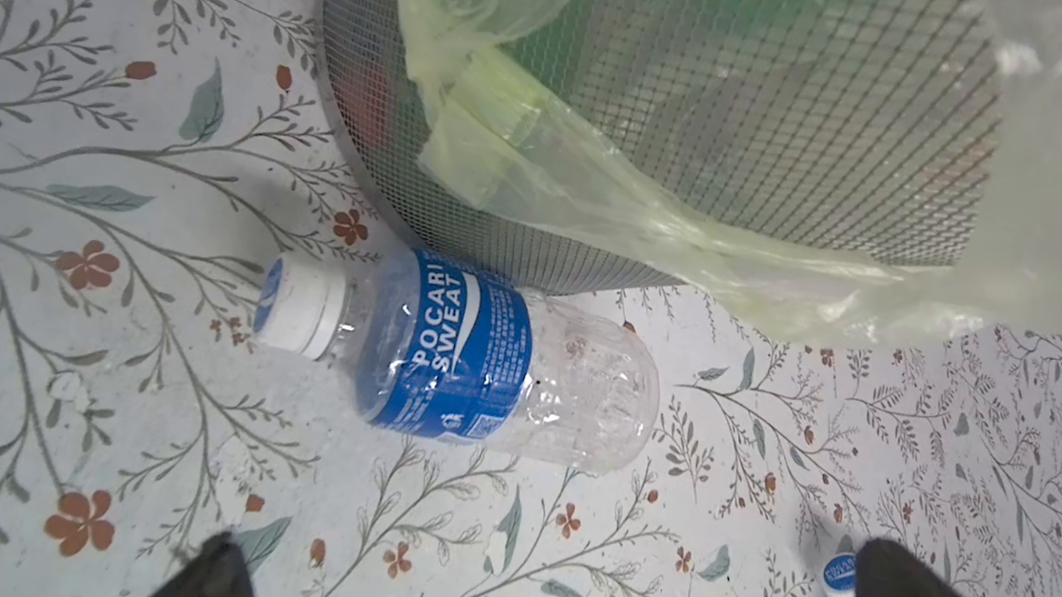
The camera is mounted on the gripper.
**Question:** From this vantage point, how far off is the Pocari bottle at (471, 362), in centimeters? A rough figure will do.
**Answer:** Maybe 22 centimeters.

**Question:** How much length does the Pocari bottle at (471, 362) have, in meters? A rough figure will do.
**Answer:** My estimate is 0.17 meters.

